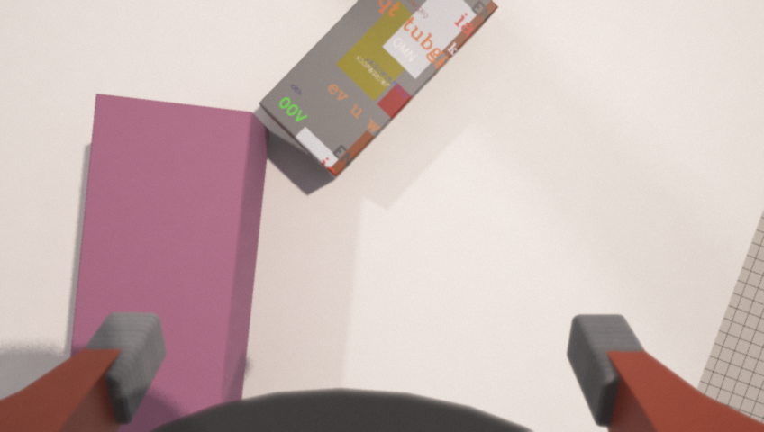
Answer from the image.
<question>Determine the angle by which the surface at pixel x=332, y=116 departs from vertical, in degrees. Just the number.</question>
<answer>90</answer>
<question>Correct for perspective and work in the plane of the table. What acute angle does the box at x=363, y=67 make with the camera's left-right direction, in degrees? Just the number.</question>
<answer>46</answer>
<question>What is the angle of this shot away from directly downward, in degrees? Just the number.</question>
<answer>5</answer>
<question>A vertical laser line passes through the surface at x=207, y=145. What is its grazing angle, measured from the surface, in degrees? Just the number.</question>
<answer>90</answer>
